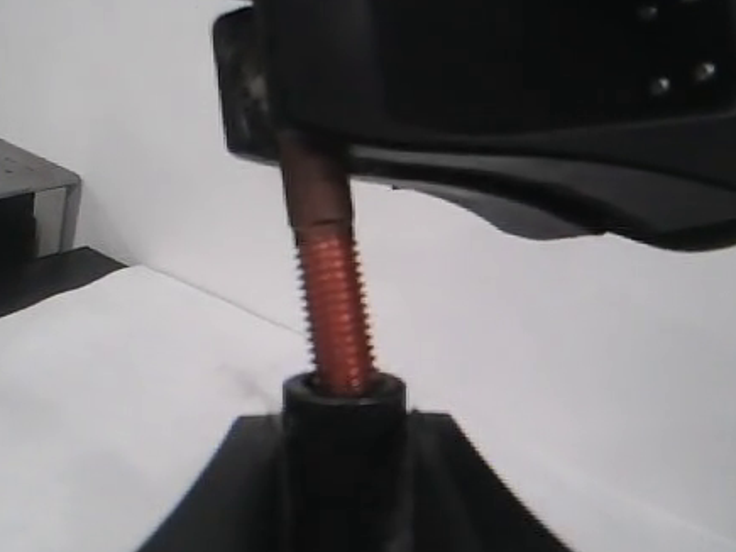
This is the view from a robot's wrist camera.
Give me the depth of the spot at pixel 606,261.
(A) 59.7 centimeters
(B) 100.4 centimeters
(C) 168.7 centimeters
(A)
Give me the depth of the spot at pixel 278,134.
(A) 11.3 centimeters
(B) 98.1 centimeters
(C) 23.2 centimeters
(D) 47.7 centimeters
(A)
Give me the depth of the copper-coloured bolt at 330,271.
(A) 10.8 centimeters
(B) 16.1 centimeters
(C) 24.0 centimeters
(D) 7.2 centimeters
(A)
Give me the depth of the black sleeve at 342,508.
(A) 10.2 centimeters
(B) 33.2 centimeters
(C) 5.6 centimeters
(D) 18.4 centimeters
(A)
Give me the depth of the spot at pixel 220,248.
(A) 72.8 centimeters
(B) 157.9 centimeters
(A)
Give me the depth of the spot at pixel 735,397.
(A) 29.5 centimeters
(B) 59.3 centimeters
(B)
